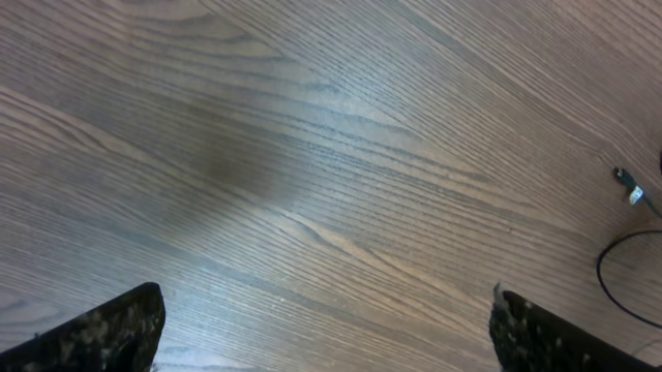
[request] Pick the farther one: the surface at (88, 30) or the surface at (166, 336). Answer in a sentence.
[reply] It would be the surface at (166, 336).
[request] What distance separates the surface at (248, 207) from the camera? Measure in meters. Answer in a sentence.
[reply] I'd say 0.304 m.
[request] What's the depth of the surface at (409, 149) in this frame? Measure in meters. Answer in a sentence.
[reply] That's 0.323 m.
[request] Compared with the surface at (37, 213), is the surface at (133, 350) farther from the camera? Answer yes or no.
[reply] no
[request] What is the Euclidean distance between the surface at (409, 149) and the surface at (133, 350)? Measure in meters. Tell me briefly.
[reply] Looks like 0.281 m.
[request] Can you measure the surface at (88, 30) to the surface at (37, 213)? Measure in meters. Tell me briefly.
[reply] Roughly 0.151 m in a straight line.
